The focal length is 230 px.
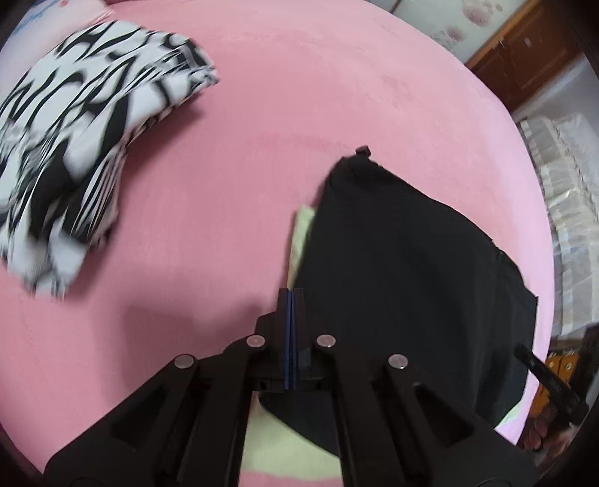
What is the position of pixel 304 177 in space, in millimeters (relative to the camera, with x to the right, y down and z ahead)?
(12, -78, 257)

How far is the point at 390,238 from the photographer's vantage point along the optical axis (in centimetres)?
24.7

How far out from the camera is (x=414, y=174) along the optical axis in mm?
299

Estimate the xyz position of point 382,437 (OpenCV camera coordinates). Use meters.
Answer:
(0.022, 0.047, 0.040)

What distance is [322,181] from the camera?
0.857 feet

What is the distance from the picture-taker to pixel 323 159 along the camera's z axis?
0.883 feet

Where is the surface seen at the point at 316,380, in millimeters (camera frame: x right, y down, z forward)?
(8, 48, 73)

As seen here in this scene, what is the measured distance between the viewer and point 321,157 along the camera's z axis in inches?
10.60

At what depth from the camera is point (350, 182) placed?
0.855ft

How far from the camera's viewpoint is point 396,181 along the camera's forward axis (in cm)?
26.6

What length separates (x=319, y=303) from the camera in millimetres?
215

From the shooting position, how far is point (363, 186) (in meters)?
0.260
